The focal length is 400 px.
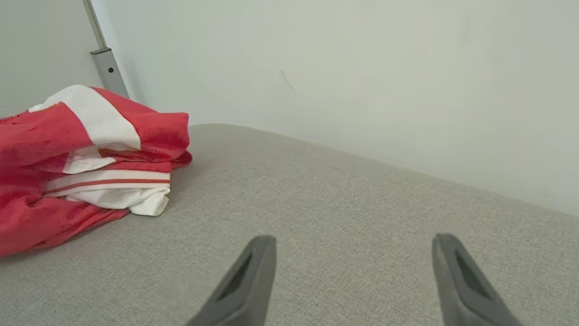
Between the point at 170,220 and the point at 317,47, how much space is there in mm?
364

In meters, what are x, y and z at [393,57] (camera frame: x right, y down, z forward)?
(0.141, -0.144, 0.536)

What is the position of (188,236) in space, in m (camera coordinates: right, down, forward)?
(-0.084, 0.062, 0.348)

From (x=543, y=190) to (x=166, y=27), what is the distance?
0.743m

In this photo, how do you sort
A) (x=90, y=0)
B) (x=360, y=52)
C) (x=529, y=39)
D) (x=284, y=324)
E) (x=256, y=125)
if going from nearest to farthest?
(x=284, y=324), (x=529, y=39), (x=360, y=52), (x=256, y=125), (x=90, y=0)

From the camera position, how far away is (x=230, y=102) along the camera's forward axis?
818mm

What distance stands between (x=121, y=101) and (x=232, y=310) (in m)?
0.367

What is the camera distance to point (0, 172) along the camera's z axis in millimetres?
356

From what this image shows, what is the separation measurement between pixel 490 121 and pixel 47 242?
0.486 metres

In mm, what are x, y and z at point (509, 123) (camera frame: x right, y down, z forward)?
(273, -52, 460)

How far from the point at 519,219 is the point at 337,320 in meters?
0.196

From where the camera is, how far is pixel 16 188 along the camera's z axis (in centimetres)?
36.2

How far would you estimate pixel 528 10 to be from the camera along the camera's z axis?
15.81 inches

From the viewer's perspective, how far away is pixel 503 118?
462 mm

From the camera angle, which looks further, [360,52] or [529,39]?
[360,52]

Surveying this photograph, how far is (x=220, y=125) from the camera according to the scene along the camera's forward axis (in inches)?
24.33

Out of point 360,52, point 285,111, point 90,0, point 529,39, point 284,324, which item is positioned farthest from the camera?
point 90,0

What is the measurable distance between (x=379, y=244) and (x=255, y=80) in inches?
19.82

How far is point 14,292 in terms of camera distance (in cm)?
33.3

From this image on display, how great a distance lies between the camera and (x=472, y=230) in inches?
12.06

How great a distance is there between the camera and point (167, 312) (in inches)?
10.91

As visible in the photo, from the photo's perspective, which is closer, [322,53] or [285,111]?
[322,53]
